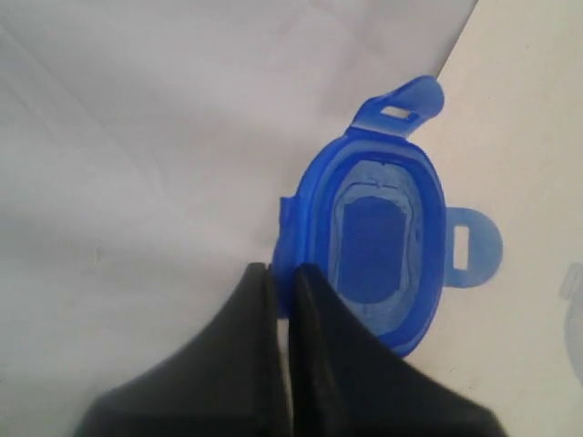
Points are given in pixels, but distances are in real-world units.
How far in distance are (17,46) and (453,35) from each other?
437mm

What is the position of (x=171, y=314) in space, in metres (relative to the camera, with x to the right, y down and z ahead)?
(-0.126, 0.124, 0.479)

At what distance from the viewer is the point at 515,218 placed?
0.380 meters

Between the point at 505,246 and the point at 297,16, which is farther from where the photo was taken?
the point at 297,16

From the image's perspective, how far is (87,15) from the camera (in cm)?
37.8

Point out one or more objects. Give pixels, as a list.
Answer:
- blue lid (373, 236)

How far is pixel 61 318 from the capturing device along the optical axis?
0.435 m

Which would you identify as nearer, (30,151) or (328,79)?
(30,151)

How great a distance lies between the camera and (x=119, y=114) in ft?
1.330

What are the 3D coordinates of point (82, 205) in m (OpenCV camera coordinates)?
(-0.190, 0.006, 0.414)

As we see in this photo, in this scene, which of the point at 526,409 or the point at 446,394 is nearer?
the point at 446,394

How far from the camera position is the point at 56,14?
1.213ft

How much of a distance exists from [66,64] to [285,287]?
0.361 metres

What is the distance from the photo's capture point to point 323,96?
0.474 metres

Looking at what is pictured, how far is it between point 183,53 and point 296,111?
0.411 ft

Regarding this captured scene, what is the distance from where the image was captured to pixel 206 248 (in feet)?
1.548

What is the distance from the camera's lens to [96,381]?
466 millimetres

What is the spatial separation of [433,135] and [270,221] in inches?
7.93
